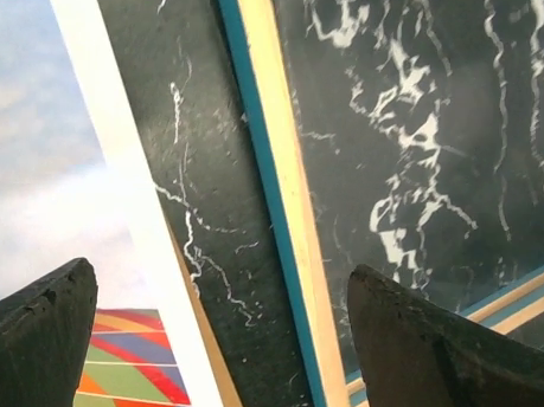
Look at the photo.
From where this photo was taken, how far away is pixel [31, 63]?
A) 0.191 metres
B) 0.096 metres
A)

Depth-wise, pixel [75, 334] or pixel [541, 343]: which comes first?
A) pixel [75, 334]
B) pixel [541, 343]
A)

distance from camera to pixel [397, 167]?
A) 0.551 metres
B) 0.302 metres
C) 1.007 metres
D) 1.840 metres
B)

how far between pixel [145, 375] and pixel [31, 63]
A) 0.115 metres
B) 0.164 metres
B)

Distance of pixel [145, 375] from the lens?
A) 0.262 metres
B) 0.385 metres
A)

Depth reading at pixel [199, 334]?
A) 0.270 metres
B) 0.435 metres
A)

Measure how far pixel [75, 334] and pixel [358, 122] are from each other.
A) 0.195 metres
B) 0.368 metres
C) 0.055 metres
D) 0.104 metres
A)

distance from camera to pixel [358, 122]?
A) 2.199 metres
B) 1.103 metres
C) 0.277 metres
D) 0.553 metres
C)

